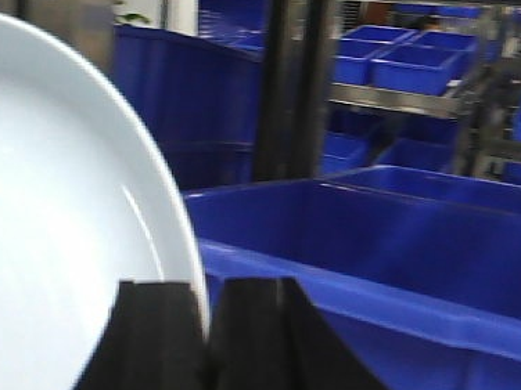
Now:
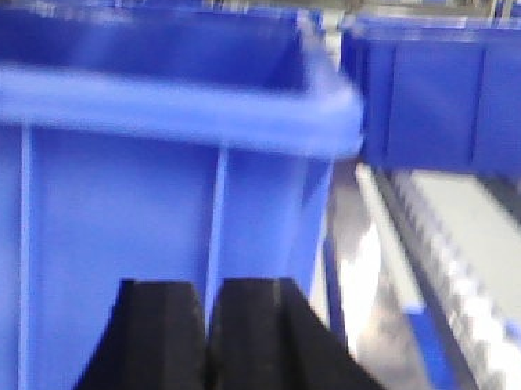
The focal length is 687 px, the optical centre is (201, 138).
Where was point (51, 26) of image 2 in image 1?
[365, 203]
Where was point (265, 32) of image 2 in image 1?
out of view
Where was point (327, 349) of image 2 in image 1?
on the gripper
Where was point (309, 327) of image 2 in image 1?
on the gripper
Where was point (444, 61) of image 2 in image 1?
out of view
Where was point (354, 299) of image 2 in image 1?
out of view
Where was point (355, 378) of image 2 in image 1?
on the gripper
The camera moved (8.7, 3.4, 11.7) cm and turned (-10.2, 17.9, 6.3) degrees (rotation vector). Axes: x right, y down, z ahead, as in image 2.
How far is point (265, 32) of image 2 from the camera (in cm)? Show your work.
In image 1: out of view, so can't triangulate
Depth ≈ 64.4 cm
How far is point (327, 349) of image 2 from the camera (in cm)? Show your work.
In image 1: it moves with the camera, so can't triangulate
Depth ≈ 9.3 cm
